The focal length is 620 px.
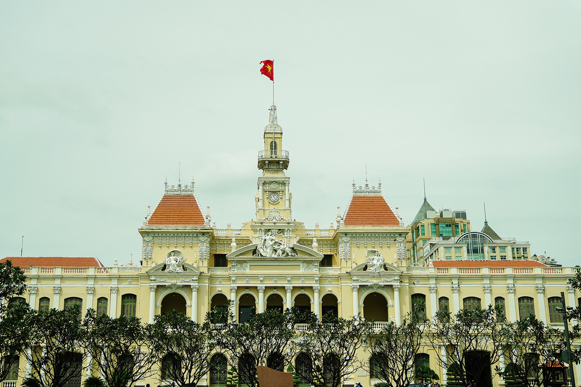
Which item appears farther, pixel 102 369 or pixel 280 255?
pixel 280 255

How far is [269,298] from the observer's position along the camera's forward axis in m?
57.2

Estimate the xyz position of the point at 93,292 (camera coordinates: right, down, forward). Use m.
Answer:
(-17.33, 8.75, 54.56)

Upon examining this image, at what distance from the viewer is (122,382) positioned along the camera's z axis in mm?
41191

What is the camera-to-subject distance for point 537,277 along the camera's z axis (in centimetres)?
5708

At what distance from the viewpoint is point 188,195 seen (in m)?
59.6

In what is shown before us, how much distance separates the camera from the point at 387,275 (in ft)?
181

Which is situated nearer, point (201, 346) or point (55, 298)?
point (201, 346)

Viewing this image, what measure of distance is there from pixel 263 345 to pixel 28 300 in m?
23.2

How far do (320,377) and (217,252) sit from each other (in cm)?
1636

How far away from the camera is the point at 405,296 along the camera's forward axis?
55955 millimetres

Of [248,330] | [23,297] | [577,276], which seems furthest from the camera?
[23,297]

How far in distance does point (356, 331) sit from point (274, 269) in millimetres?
14035

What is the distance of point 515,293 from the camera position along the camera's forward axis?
2239 inches

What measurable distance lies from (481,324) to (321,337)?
37.5 ft

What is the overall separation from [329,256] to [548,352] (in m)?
24.9

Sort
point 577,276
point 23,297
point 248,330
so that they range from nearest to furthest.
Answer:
point 577,276 → point 248,330 → point 23,297

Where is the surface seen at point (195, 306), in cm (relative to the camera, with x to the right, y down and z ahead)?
(-824, 978, 5364)

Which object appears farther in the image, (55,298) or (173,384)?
(55,298)

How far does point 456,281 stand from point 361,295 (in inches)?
348

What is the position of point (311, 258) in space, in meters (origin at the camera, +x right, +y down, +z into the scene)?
(1.88, 5.80, 55.39)

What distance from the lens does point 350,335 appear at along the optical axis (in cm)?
4312

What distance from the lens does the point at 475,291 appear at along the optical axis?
186 feet
